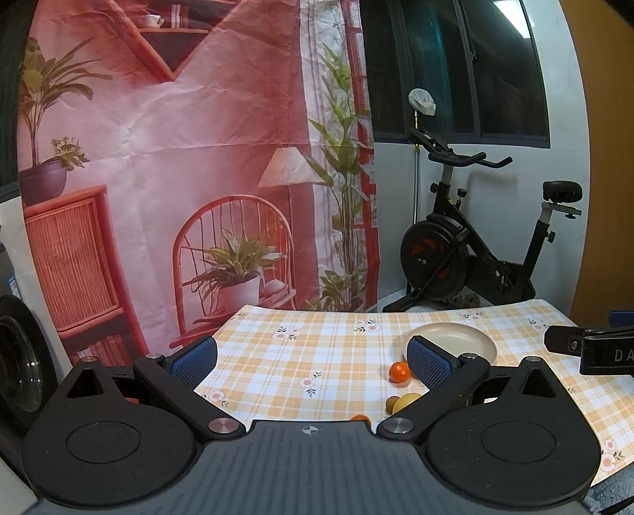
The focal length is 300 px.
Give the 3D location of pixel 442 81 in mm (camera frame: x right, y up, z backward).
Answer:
(922, 1312, -1626)

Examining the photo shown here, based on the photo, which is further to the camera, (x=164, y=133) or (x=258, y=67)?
(x=258, y=67)

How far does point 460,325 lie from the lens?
58.7cm

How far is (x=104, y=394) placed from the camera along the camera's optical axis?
0.06 metres

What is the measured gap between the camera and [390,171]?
169.3cm

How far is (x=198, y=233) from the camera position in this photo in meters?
0.73

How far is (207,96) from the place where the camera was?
0.65 meters

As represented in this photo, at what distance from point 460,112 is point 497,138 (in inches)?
13.12

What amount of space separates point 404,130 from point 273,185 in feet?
4.71

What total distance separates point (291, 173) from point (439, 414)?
913mm

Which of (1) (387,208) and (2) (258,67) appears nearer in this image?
(2) (258,67)

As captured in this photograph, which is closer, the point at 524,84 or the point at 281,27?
the point at 281,27

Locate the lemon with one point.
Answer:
(408, 401)

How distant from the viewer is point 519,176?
1.26 m

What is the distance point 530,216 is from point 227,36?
5.246 ft

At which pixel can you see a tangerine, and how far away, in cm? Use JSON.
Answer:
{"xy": [398, 371], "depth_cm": 47.8}

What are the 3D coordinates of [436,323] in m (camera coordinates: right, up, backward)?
(0.277, -0.120, -0.609)

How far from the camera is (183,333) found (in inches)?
29.35

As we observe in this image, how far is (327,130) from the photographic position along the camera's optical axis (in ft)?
3.22
